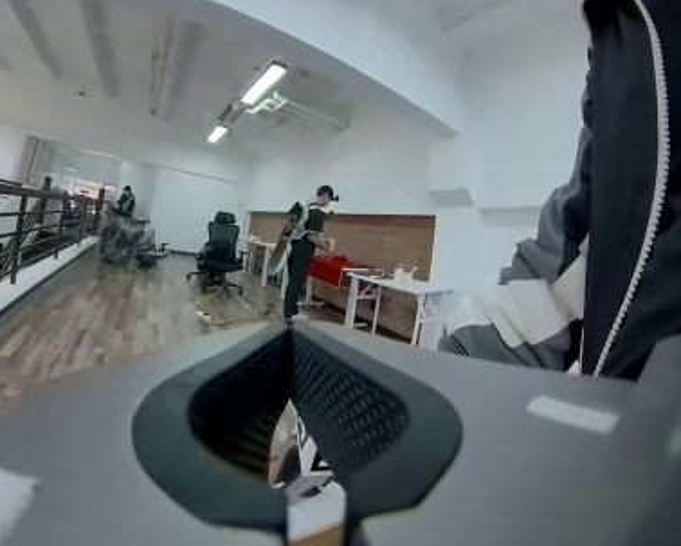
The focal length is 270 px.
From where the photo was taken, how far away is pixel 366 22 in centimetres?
138.9

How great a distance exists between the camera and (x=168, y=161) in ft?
15.132

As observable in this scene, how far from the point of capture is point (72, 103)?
3.115 metres

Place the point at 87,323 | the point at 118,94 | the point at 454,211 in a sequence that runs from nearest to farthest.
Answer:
the point at 87,323, the point at 454,211, the point at 118,94

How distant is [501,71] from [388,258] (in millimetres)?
2339

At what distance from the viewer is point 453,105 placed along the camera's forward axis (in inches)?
83.15

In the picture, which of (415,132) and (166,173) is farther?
(166,173)

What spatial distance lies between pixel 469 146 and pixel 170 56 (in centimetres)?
409.5

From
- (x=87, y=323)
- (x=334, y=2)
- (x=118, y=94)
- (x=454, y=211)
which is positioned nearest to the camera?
(x=334, y=2)

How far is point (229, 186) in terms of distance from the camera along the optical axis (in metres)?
5.461

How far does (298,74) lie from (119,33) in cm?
284.4

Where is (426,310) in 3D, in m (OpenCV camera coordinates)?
(0.758, 0.350, 2.508)

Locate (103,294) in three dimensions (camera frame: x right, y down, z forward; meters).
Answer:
(-2.512, 0.406, 2.343)

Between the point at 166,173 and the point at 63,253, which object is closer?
the point at 63,253

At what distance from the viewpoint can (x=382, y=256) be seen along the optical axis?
3.417m

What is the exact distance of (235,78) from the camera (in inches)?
129.43

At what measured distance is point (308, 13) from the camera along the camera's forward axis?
1.114 meters

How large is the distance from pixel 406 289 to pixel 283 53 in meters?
1.980

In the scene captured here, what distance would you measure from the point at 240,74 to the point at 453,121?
10.565 ft

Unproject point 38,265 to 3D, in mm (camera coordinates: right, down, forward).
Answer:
(-3441, 206, 2054)

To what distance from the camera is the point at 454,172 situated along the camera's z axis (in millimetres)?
2308

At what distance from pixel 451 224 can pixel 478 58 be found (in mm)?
1697

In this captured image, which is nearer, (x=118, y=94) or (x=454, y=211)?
(x=454, y=211)
